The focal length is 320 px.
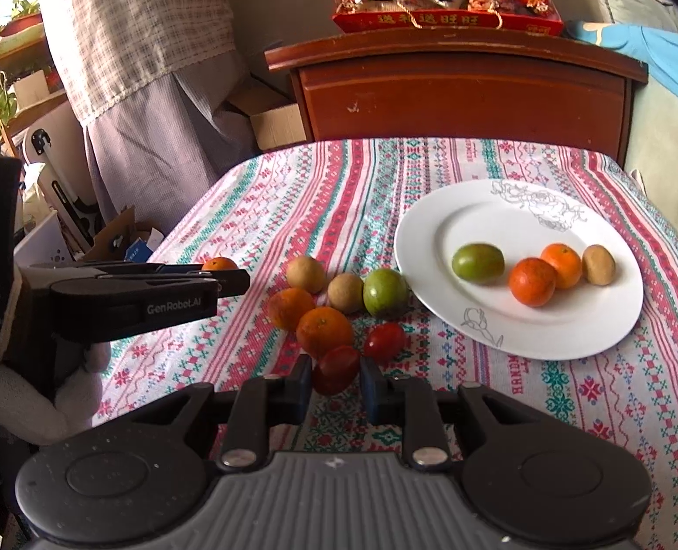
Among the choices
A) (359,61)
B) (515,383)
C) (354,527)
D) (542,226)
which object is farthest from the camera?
(359,61)

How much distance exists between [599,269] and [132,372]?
351 mm

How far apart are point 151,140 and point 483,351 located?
1.975 ft

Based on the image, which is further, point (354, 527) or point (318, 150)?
point (318, 150)

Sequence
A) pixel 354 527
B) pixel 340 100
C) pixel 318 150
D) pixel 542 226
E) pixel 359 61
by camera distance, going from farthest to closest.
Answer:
pixel 318 150
pixel 340 100
pixel 359 61
pixel 542 226
pixel 354 527

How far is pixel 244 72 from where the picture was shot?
584 millimetres

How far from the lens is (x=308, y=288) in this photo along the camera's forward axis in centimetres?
23.0

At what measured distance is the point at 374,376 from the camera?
107 mm

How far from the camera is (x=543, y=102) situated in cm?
29.7

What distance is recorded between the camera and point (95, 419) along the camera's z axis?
0.559 feet

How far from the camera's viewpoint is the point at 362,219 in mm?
300

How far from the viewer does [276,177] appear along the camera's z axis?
0.411m

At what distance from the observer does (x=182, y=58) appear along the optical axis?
422 millimetres

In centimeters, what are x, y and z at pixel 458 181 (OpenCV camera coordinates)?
(12.7, -10.1, 32.2)

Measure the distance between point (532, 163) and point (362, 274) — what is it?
10.34 inches

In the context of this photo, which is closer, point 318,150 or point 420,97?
point 420,97

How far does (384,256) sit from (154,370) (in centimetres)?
19.7

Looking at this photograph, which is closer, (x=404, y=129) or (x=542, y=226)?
(x=542, y=226)

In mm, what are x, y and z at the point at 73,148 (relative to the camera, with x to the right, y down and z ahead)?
(-600, -296, 512)

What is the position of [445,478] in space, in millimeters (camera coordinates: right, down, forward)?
(20, 37, 49)

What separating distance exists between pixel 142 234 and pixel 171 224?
0.063 metres

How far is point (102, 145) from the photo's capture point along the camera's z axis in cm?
46.7

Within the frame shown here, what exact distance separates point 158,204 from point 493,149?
580mm
